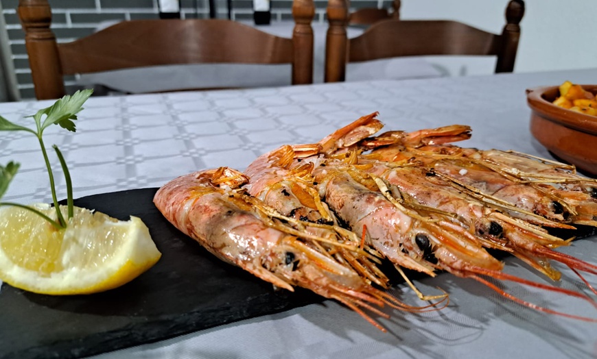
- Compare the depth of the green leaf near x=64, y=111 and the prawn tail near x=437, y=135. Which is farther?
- The prawn tail.
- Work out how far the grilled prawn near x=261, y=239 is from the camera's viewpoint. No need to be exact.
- 26 centimetres.
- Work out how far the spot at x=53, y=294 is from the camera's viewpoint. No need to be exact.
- 24 centimetres.
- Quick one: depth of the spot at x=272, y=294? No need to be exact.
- 25 centimetres.
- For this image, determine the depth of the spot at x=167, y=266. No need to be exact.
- 27 centimetres.
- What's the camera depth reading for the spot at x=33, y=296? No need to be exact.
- 25 centimetres.
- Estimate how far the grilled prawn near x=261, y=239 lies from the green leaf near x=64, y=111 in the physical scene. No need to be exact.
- 10 centimetres.
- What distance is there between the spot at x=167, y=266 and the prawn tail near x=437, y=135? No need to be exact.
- 19 centimetres.
